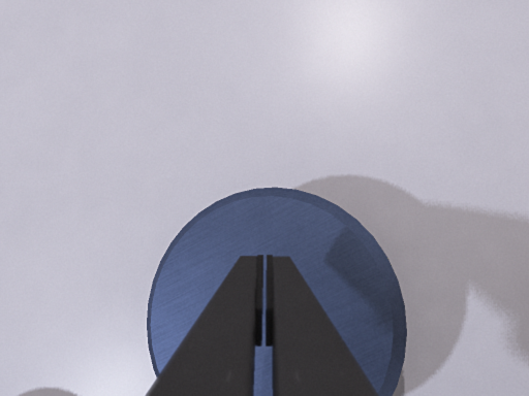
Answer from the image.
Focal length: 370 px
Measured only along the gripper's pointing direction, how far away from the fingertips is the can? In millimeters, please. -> 20 mm or so.
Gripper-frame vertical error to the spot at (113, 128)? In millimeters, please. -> Move 5 mm up.
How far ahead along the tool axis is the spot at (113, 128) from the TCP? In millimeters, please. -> About 111 mm along the axis.
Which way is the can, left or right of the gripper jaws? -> I'd say right.
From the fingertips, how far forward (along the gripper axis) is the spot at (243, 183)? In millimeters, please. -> Approximately 76 mm.
